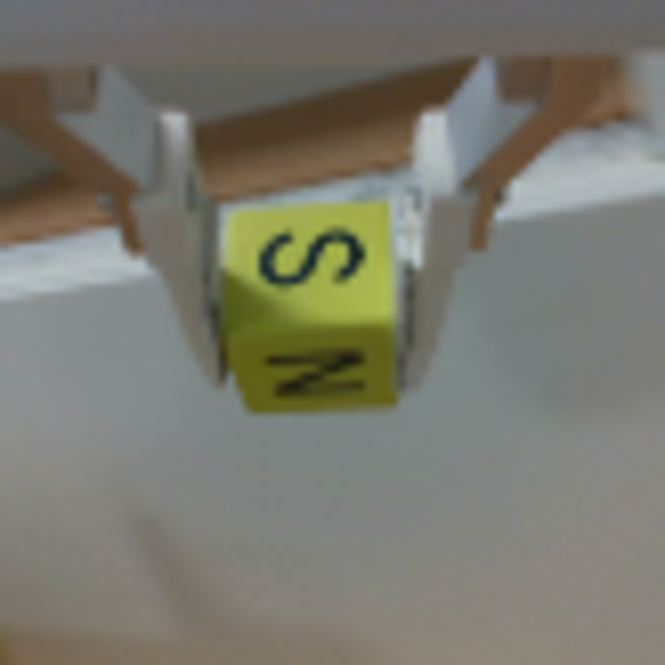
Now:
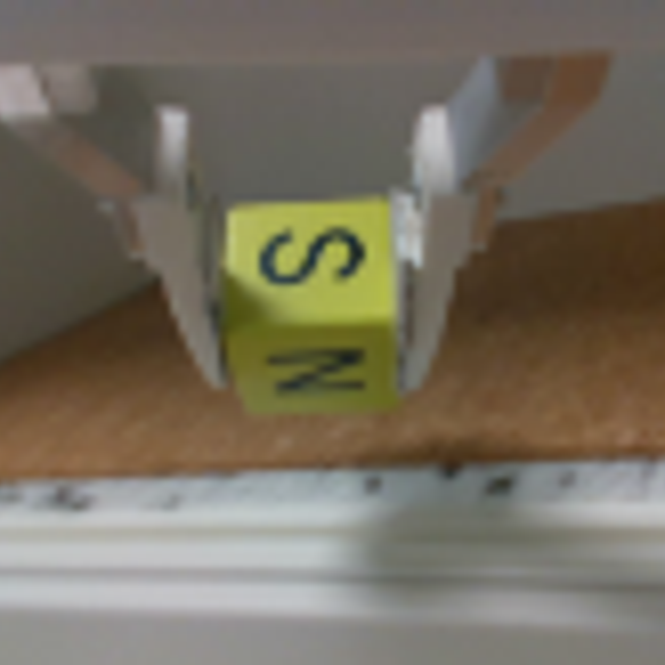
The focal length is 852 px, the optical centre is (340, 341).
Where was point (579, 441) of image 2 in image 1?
[252, 191]
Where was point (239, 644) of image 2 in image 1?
[63, 305]
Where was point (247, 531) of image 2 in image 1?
[78, 258]
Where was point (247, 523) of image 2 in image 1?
[80, 255]
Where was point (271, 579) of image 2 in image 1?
[82, 274]
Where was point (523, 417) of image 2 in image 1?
[236, 185]
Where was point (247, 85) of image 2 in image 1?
out of view
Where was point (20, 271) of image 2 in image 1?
out of view
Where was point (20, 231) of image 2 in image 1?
out of view
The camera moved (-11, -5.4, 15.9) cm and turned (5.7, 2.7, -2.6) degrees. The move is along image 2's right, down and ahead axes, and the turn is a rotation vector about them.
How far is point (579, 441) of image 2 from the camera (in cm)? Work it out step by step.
In image 1: (252, 191)
Lens distortion: small
Corrected for the turn = (252, 191) rotated by (-5.7, -2.7, 2.6) degrees = (218, 272)
Disparity in x = 218 - 579 = -361 px
Pixels from centre = 218 - 340 = -122 px
Depth = (focal length * move right - pixels from centre * move ahead) / disparity = (852 * (-11) - (-122) * 15.9) / (-361) = (-9372 - (-1939.8)) / (-361) = -7432.2 / (-361) = 20.6 cm
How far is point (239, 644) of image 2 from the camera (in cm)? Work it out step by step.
In image 1: (63, 305)
Lens distortion: small
Corrected for the turn = (63, 305) rotated by (-5.7, -2.7, 2.6) degrees = (18, 376)
Disparity in y = 376 - 644 = -268 px
Pixels from centre = 376 - 341 = 35 px
Depth = (focal length * move down - pixels from centre * move ahead) / disparity = (852 * (-5.4) - 35 * 15.9) / (-268) = (-4600.8 - 556.5) / (-268) = -5157.3 / (-268) = 19.2 cm
